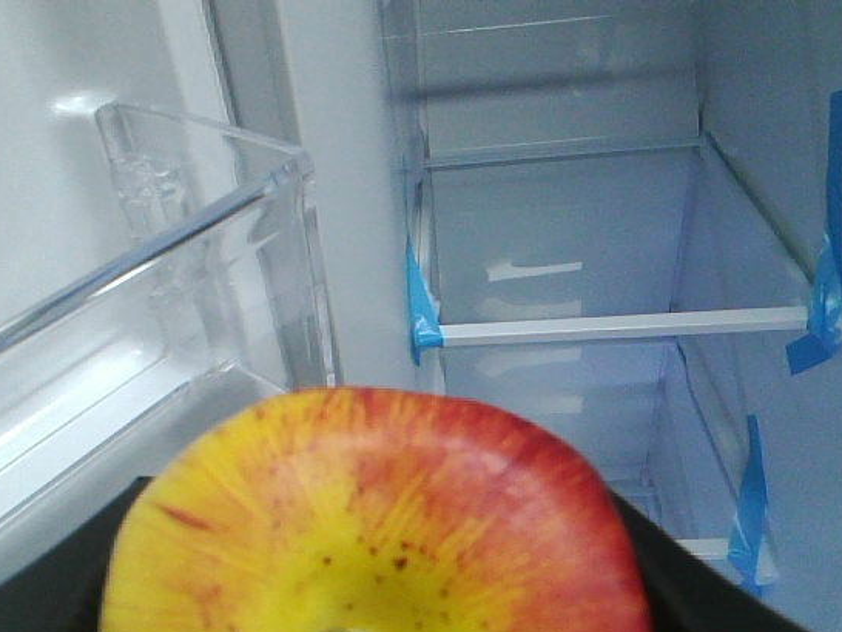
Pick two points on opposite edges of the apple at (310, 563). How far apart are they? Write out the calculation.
Physical size ~ 5.8 cm
Opposite edges: (110, 563), (634, 563)
Size in the image = 634 - 110 = 524 px
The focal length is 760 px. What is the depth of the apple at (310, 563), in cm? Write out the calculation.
Distance from the camera = focal length * physical size / size in the image = 760 * 5.8 / 524 = 8.4 cm
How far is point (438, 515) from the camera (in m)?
0.085
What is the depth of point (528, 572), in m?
0.083
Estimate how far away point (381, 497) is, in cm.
8.5
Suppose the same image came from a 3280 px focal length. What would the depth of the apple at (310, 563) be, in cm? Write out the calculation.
Distance from the camera = focal length * physical size / size in the image = 3280 * 5.8 / 524 = 36.3 cm
